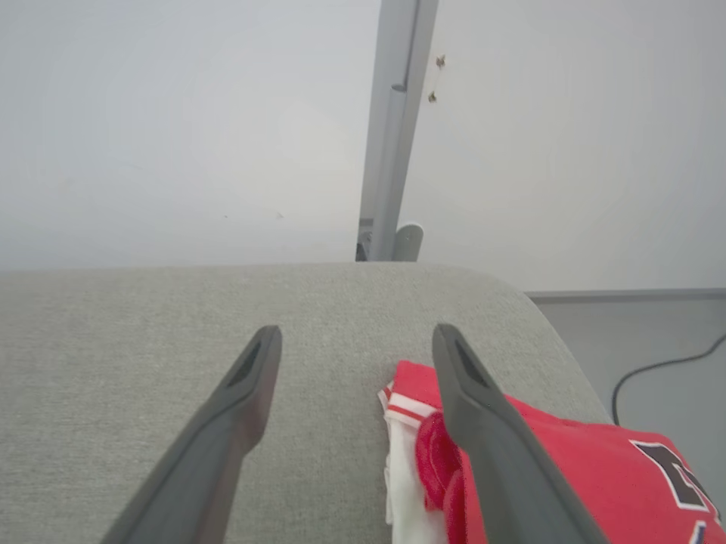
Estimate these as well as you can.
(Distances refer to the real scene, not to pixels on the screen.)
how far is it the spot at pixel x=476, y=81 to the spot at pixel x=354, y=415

About 42.4 centimetres.

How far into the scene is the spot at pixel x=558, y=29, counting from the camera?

About 45.1 centimetres.

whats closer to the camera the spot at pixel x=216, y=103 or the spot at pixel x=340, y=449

The spot at pixel x=340, y=449.

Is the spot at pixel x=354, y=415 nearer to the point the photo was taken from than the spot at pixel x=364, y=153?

Yep.

